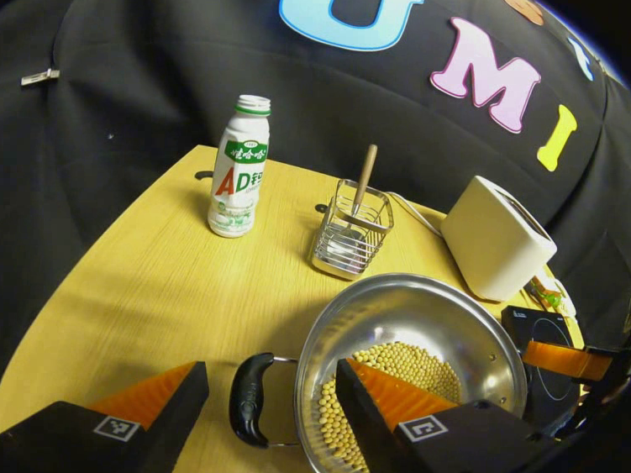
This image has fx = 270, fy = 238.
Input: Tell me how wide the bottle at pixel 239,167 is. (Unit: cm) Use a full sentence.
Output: The true width of the bottle at pixel 239,167 is 5.4 cm.
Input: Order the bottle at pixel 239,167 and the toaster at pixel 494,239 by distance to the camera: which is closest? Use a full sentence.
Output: Depth-wise, of the bottle at pixel 239,167 and the toaster at pixel 494,239, the nearer is the bottle.
